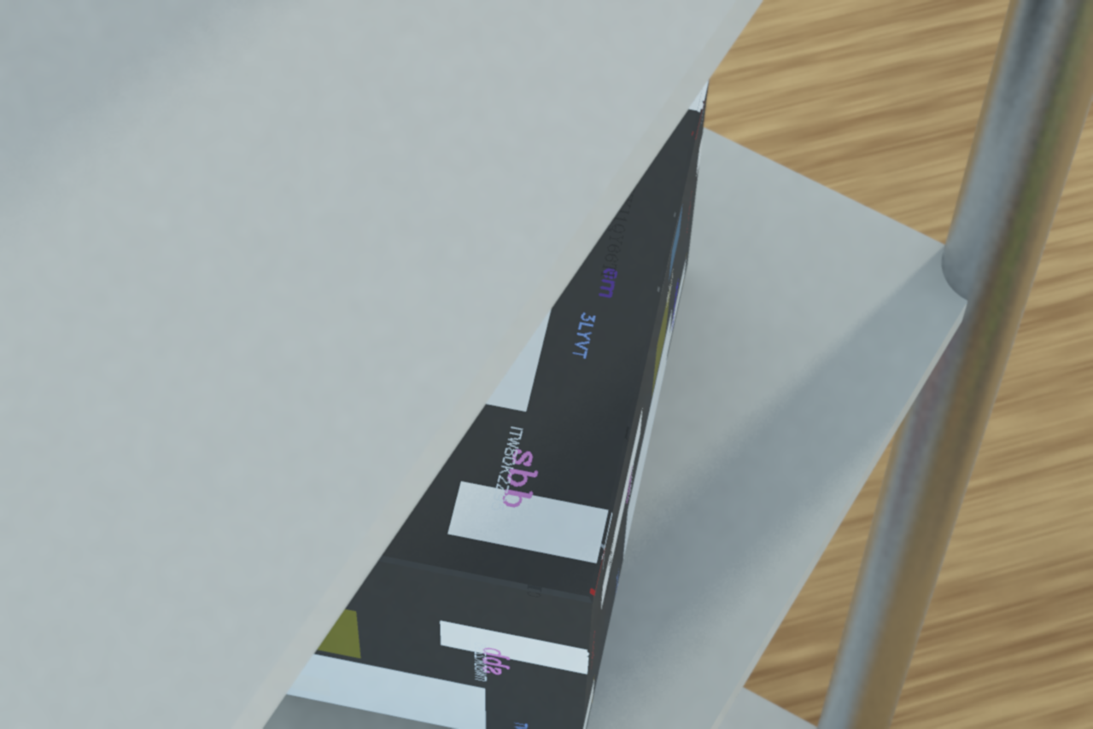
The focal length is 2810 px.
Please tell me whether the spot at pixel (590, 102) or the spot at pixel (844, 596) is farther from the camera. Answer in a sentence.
Measured from the camera, the farther of the spot at pixel (590, 102) and the spot at pixel (844, 596) is the spot at pixel (844, 596).
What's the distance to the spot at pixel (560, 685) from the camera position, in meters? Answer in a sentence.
The camera sees the spot at pixel (560, 685) at a depth of 0.529 meters.
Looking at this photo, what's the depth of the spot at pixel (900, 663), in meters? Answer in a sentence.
Along the camera's viewing axis, the spot at pixel (900, 663) is 0.780 meters out.
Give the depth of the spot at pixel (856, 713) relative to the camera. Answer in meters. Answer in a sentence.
In this image, the depth of the spot at pixel (856, 713) is roughly 0.809 meters.
